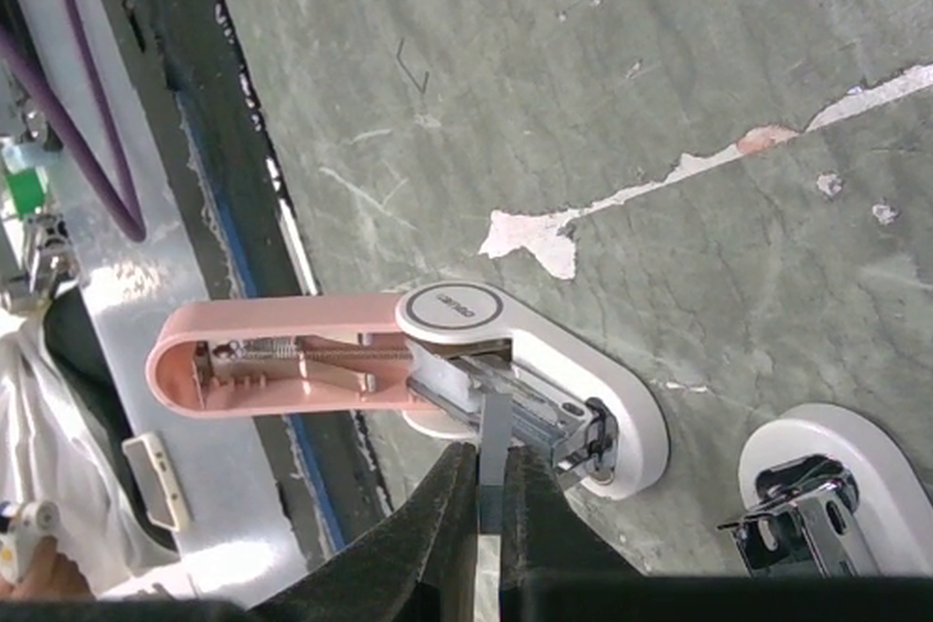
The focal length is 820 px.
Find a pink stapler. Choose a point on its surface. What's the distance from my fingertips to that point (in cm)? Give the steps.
Where the fingertips would meet: pixel (496, 462), depth: about 14.9 cm
Pink stapler: pixel (444, 345), depth: about 17.0 cm
Forward = object depth - fingertip depth = 17.0 - 14.9 = 2.1 cm
Right of the fingertips: about -1.2 cm
Down from the fingertips: about -2.2 cm
Distance = sqrt(forward^2 + right^2 + down^2) = sqrt(2.1^2 + (-1.2)^2 + (-2.2)^2) = 3.3 cm
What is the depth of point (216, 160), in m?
0.312
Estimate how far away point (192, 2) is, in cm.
28.3
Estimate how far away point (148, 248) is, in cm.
44.2
